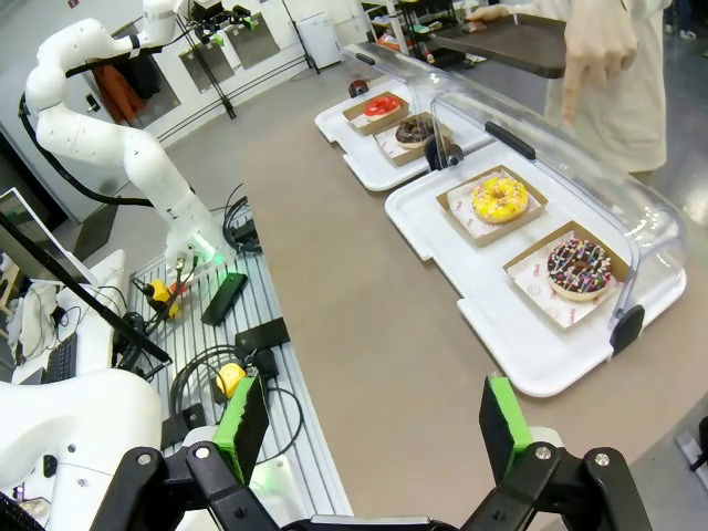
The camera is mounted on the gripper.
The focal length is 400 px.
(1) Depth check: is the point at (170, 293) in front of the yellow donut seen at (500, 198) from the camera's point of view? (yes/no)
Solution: no
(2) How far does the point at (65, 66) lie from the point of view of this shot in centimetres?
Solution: 68.8 cm
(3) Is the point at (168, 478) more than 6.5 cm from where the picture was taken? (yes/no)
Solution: yes
